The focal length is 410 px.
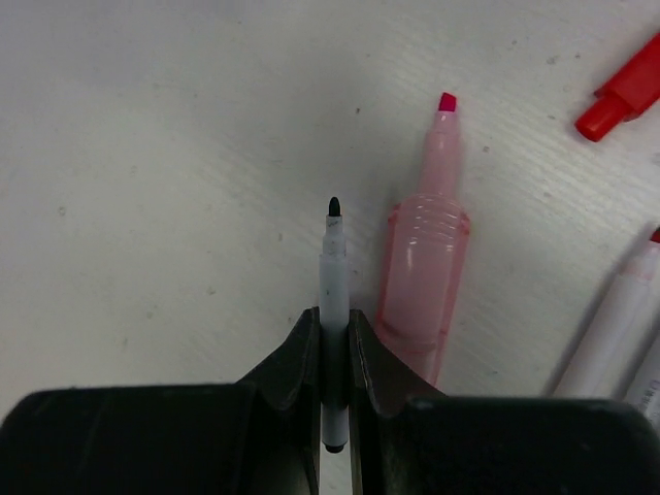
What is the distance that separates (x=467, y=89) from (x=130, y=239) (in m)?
0.15

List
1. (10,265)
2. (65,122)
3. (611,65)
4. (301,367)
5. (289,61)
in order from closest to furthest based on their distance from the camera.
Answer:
(301,367) → (611,65) → (289,61) → (65,122) → (10,265)

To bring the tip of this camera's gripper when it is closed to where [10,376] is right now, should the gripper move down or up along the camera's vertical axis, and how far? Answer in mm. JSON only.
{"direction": "down", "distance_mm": 49}

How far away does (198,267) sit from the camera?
0.17 metres

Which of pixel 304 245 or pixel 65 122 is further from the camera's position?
pixel 65 122

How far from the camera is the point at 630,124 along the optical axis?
4.58 inches

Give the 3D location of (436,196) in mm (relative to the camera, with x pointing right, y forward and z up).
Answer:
(33, 134, 19)

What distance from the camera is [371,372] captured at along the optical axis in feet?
0.29

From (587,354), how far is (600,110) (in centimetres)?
7.5

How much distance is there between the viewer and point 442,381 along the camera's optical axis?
14.6 centimetres

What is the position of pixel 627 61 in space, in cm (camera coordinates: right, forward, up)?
(8.2, 11.4, 5.5)

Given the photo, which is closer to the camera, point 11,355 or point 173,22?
point 173,22

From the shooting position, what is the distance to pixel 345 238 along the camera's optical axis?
0.484 ft

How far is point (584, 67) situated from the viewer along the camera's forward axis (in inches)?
4.63

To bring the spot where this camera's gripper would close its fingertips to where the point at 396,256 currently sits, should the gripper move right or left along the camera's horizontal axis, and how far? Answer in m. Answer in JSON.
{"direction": "right", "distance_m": 0.020}

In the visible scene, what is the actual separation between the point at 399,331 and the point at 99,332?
0.482 feet

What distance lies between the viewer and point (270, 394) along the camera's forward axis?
2.97 inches

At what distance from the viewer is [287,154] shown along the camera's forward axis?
149 mm

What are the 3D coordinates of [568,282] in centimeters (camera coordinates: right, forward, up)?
(7.3, 12.8, -0.9)

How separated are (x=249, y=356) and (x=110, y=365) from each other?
0.254ft

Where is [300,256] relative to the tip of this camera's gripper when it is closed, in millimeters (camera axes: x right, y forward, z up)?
(-13, 5, 17)

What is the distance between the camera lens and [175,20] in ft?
0.50

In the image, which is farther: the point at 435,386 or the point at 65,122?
the point at 65,122

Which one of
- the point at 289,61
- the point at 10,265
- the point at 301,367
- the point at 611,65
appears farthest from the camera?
the point at 10,265

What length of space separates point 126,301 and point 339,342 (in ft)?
0.38

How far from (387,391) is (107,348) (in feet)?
0.55

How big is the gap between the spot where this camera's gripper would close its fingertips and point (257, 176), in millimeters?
56
